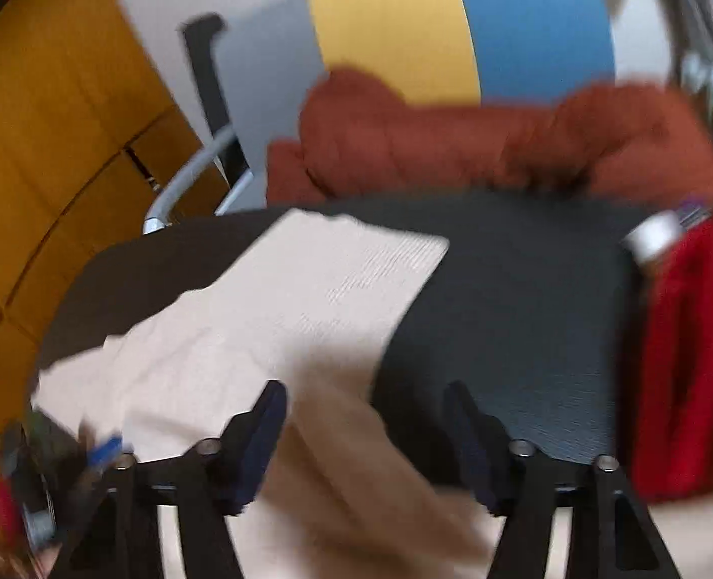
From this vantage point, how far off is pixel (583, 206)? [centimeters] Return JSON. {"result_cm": 25.1}
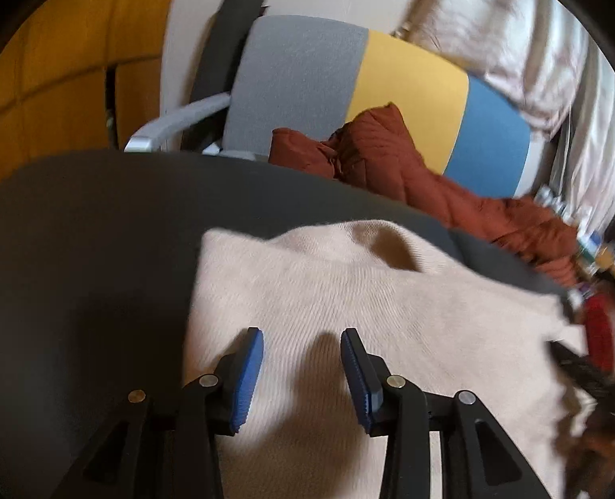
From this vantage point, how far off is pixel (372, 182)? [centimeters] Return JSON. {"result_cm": 53.8}
